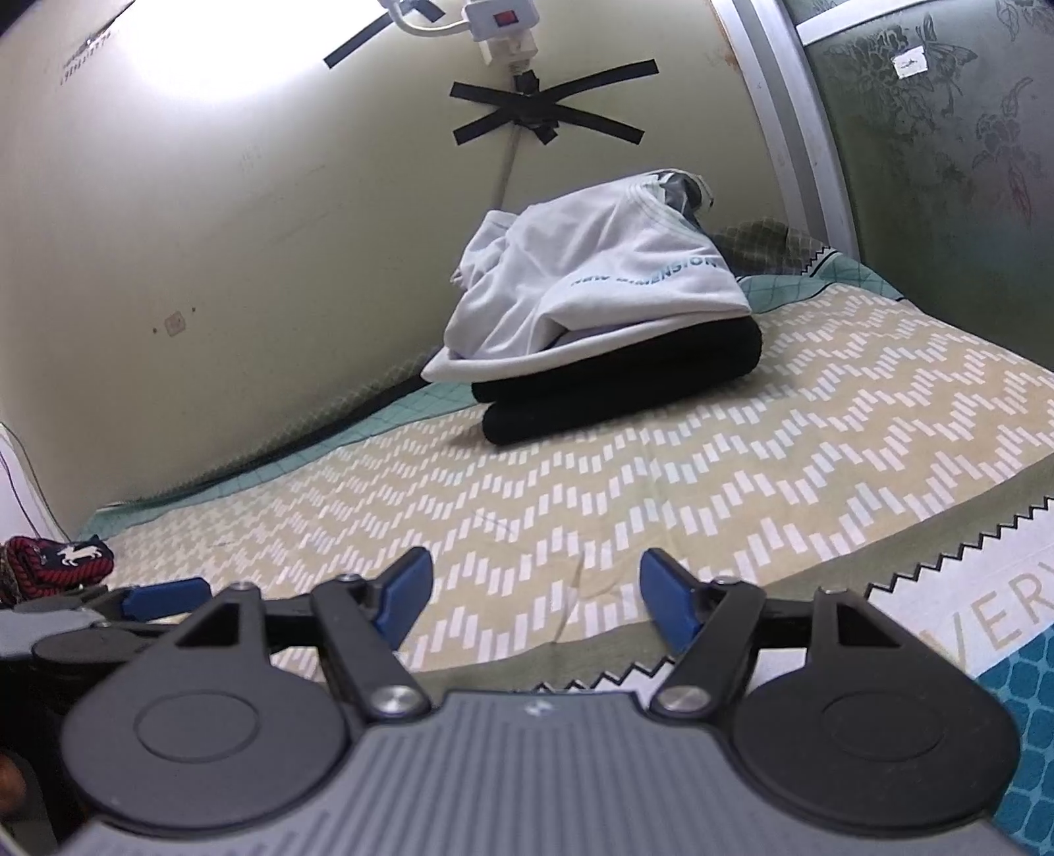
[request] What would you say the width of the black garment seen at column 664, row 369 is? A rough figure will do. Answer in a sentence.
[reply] I'd say 39 millimetres.
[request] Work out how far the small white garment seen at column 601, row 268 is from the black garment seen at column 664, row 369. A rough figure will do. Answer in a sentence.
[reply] I get 86 millimetres.
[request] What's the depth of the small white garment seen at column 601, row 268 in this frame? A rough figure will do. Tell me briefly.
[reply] 314 millimetres from the camera.
